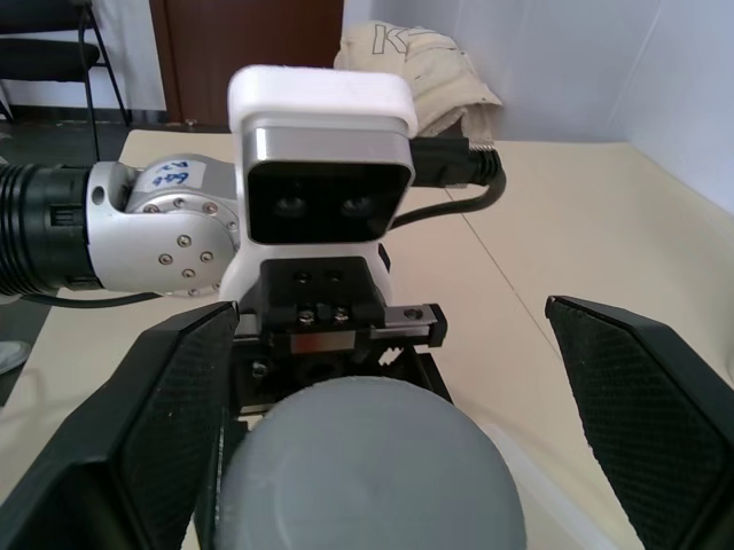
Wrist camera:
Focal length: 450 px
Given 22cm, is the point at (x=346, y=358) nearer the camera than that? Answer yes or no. Yes
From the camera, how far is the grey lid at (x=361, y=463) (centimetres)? 7.1cm
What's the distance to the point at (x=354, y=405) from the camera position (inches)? 3.1in
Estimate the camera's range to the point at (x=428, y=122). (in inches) 45.1in
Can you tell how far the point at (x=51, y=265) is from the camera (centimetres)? 18.4cm
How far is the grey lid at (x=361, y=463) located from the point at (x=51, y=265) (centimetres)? 17.4cm
